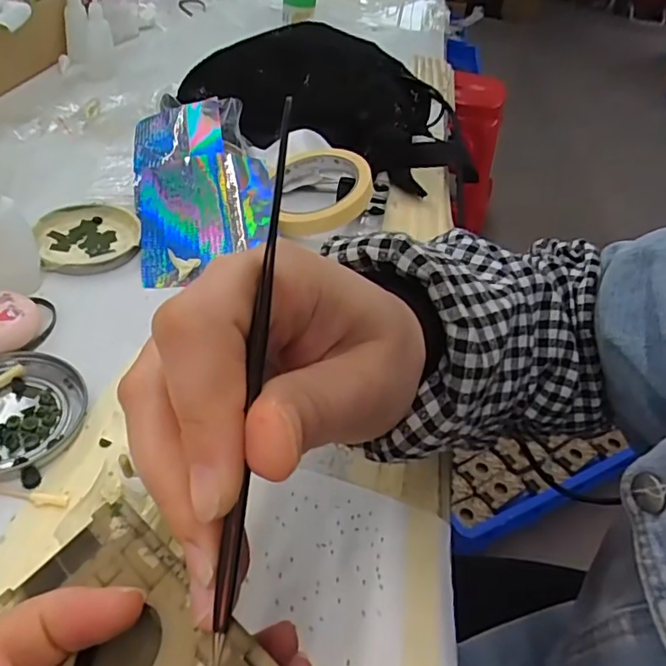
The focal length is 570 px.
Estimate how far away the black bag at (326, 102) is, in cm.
58.4
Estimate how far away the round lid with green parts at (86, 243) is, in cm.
42.6
